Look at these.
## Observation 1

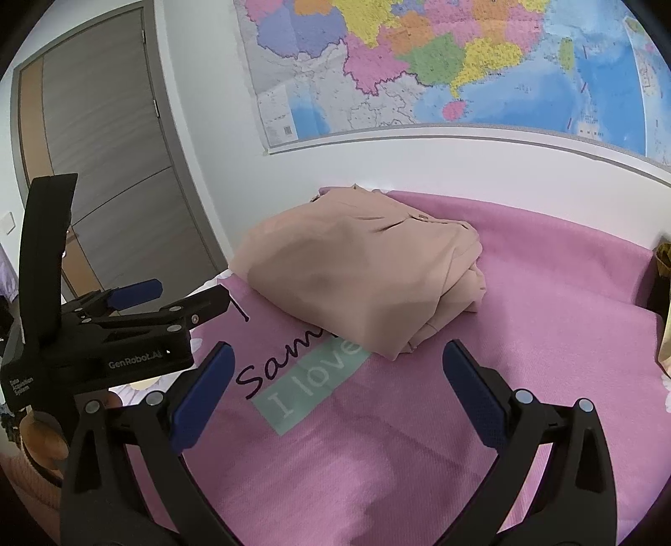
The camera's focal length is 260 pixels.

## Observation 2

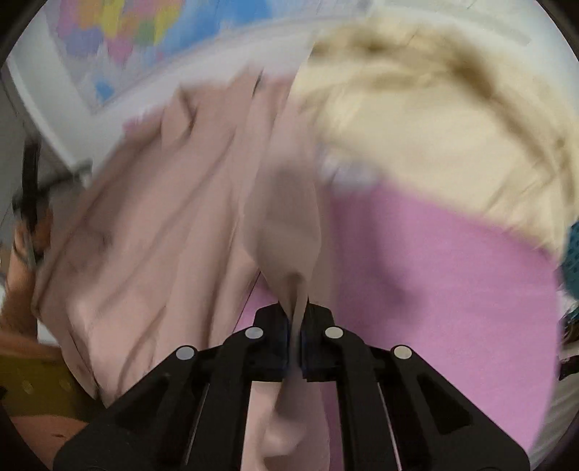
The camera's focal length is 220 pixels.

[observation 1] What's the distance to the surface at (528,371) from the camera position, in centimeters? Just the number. 15.8
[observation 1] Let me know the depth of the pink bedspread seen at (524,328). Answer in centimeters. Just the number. 19.4
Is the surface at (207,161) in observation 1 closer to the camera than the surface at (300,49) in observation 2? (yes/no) no
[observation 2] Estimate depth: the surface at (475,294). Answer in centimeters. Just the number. 13.1
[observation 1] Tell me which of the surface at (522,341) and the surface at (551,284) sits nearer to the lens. surface at (522,341)
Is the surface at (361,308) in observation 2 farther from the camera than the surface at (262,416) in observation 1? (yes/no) no
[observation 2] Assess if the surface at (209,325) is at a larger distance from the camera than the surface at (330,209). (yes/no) no
